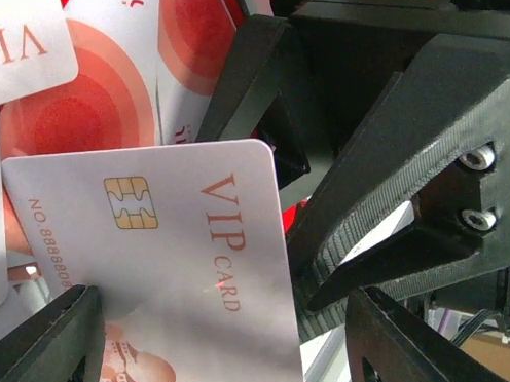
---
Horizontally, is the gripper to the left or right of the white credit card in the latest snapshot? right
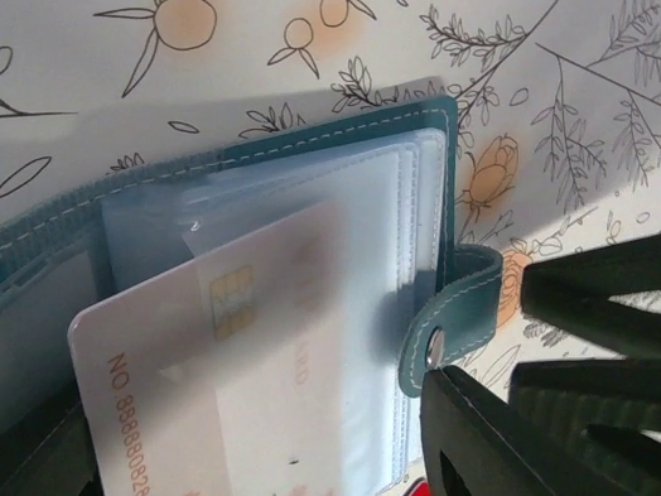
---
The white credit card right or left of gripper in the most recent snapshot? left
